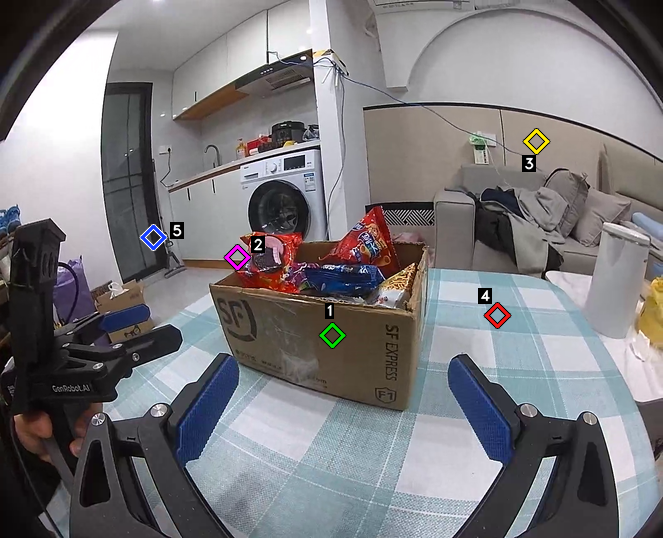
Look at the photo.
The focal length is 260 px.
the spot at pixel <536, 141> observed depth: 4.4 feet
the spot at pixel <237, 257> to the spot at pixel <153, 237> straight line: 3.9 feet
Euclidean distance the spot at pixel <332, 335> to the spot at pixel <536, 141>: 7.5 feet
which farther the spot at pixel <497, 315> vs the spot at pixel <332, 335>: The spot at pixel <497, 315>
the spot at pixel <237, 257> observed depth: 7.3 feet
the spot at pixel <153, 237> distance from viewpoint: 7.3 feet
